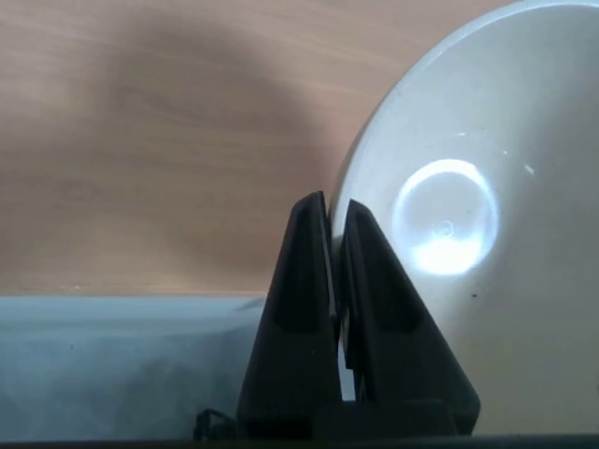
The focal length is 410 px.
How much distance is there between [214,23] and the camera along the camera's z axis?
0.765 ft

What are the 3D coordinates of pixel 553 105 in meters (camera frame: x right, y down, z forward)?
(0.086, -0.040, 0.136)

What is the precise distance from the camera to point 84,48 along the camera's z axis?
198 mm

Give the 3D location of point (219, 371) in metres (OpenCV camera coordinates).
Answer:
(-0.183, 0.336, 0.926)

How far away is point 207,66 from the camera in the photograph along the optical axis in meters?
0.22

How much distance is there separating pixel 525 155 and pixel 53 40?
0.21 meters

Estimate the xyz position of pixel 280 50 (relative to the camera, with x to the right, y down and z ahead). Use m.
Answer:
(-0.011, -0.104, 0.244)

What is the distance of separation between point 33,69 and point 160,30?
6.6 cm

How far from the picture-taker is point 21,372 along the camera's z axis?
78.0cm

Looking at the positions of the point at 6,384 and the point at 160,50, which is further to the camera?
the point at 6,384

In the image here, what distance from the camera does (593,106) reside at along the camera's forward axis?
0.13 m

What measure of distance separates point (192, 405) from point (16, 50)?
33.50 inches

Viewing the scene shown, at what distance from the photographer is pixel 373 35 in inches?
11.05

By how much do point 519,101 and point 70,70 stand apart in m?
0.19

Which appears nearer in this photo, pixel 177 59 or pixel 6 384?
pixel 177 59

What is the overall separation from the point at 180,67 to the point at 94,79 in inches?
1.70

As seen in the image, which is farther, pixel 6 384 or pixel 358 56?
pixel 6 384

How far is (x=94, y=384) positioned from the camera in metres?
0.82

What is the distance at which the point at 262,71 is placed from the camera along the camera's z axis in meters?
0.23

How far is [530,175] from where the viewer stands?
6.03 inches

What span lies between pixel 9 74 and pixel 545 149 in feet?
0.74
